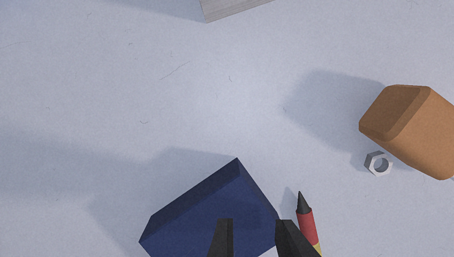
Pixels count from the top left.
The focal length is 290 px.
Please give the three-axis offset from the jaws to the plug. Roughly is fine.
6 centimeters to the right, 4 centimeters up and 0 centimeters forward from the fingertips.
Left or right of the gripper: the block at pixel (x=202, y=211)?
Hmm, left.
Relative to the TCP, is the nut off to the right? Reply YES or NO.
YES
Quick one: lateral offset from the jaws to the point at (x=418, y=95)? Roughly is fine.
For the point at (x=418, y=95): 6 centimeters to the right.
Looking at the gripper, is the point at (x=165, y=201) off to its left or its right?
Left for the point at (x=165, y=201).
